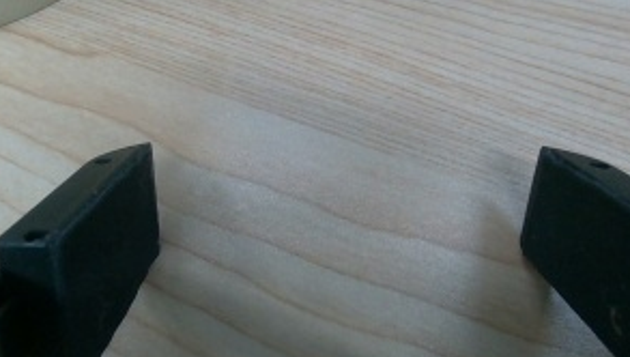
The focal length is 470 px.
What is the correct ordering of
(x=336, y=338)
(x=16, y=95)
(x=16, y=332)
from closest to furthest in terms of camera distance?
(x=16, y=332) < (x=336, y=338) < (x=16, y=95)

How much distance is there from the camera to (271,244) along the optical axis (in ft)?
0.336

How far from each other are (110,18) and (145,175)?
68 millimetres

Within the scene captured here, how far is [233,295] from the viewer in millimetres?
98

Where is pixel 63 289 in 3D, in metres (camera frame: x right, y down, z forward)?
(-0.033, 0.014, 0.060)

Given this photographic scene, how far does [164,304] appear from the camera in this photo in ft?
0.316

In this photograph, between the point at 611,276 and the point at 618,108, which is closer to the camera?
the point at 611,276

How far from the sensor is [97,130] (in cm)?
11.2

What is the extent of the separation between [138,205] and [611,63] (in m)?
0.124

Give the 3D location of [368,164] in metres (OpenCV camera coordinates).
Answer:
(0.013, -0.003, 0.111)

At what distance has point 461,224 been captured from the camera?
10.6cm

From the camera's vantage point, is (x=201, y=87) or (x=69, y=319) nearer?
(x=69, y=319)

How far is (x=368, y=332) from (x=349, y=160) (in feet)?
0.126

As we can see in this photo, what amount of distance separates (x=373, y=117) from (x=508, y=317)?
0.053 metres

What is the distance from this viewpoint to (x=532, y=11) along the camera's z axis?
0.133 metres

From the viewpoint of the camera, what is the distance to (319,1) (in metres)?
0.132

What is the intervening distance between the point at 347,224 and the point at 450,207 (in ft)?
0.078

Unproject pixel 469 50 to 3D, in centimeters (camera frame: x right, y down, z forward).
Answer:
(4.2, -3.5, 12.6)

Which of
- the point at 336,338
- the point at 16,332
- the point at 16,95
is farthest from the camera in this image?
the point at 16,95

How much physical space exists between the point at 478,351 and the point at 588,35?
9.2 cm

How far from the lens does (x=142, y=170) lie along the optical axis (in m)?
0.083

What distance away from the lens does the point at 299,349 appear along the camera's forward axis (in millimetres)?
94

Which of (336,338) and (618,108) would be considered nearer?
(336,338)
